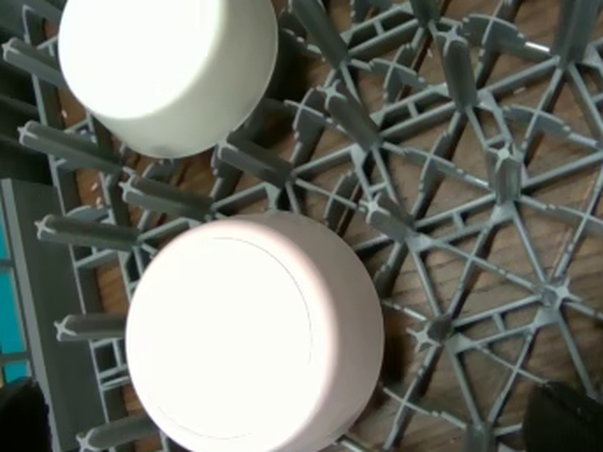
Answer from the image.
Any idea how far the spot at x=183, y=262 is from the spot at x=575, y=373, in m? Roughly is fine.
Close to 0.18 meters.

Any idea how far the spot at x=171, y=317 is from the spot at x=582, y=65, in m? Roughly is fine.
Close to 0.23 meters.

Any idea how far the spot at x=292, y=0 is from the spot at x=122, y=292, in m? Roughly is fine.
Close to 0.21 meters.

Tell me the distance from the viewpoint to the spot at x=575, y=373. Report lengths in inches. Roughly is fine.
Estimated at 10 inches.

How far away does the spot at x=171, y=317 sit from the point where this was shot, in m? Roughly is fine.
Somewhere near 0.24 meters.

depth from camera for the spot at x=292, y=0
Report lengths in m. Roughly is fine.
That's 0.25 meters.

